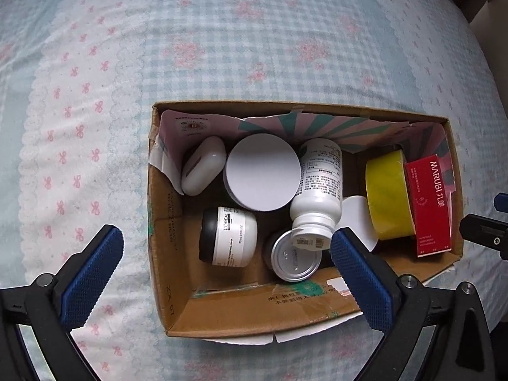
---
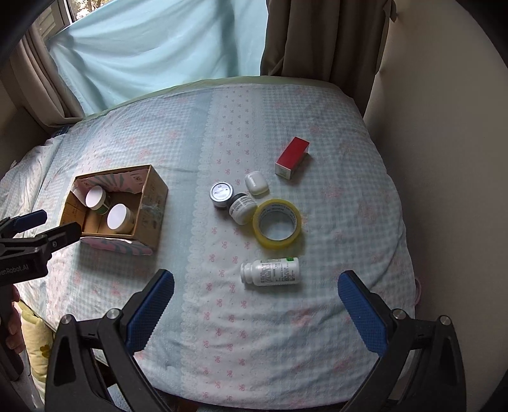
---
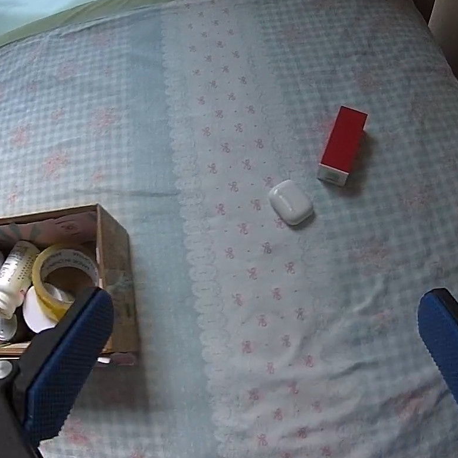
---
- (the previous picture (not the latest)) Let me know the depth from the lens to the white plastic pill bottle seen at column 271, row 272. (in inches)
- 13.1 in
